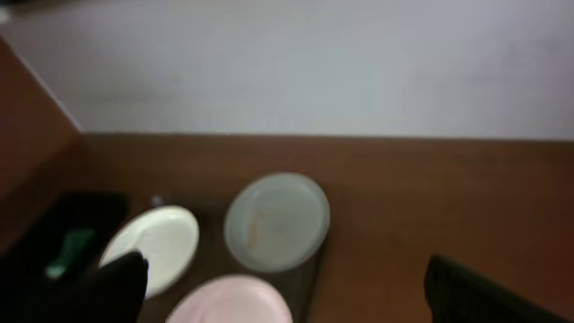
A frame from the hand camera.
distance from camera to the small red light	not in frame
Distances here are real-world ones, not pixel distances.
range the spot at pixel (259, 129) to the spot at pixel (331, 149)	198 mm
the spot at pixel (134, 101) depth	831 mm
